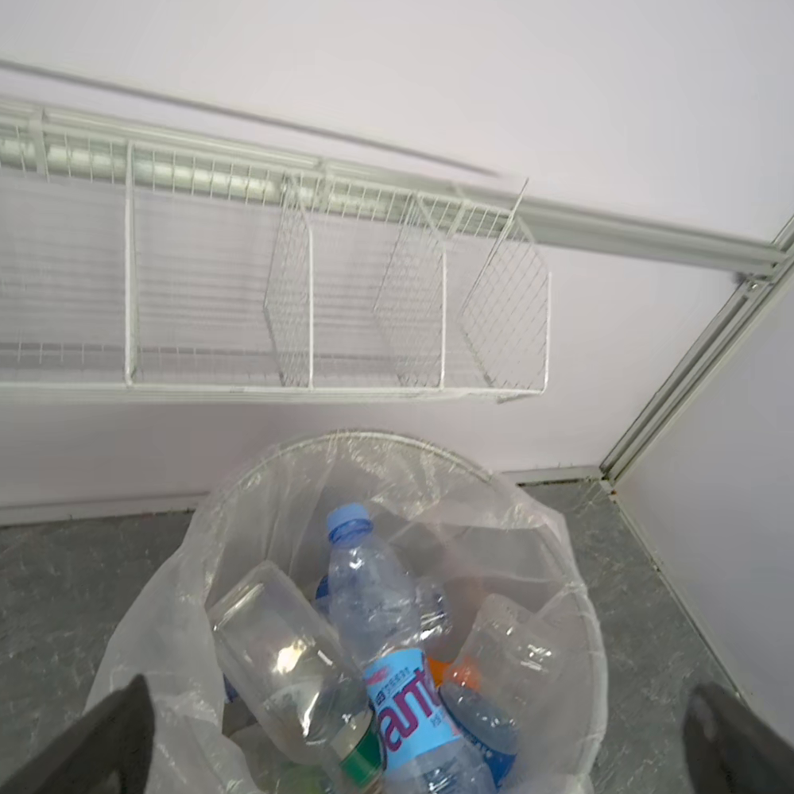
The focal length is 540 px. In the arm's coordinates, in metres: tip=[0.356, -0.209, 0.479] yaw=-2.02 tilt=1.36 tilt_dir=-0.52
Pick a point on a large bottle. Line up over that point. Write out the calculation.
Large bottle: at (439, 790)
Going straight down, the gripper lands: below the picture
Gap right in the picture ≈ 0.083 m
Gap up in the picture ≈ 0.056 m
Picture right, in the arm's axes = (cos(yaw), sin(yaw)) = (cos(-2.02), sin(-2.02)) = (-0.434, -0.901)
Picture up, in the arm's axes = (-sin(yaw), cos(yaw)) = (0.901, -0.434)
Move = gap right × picture right + gap up × picture up = 0.083 × (-0.434, -0.901) + 0.056 × (0.901, -0.434) = (0.014, -0.099) m
New position = tip + move = (0.356, -0.209) + (0.014, -0.099) = (0.370, -0.308) m
Length of the move = √(0.014² + (-0.099)²) = 0.100 m
Lined up before moving (within 0.02 m)? 0.100 ≥ 0.02, so no
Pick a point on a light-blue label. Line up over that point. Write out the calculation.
Light-blue label: at (408, 710)
Going straight down, the gripper lands: below the picture
Gap right in the picture ≈ 0.062 m
Gap up in the picture ≈ 0.085 m
Picture right, in the arm's axes = (cos(yaw), sin(yaw)) = (cos(-2.02), sin(-2.02)) = (-0.434, -0.901)
Picture up, in the arm's axes = (-sin(yaw), cos(yaw)) = (0.901, -0.434)
Move = gap right × picture right + gap up × picture up = 0.062 × (-0.434, -0.901) + 0.085 × (0.901, -0.434) = (0.050, -0.093) m
New position = tip + move = (0.356, -0.209) + (0.050, -0.093) = (0.406, -0.302) m
Length of the move = √(0.050² + (-0.093)²) = 0.106 m
Lined up before moving (within 0.02 m)? 0.106 ≥ 0.02, so no
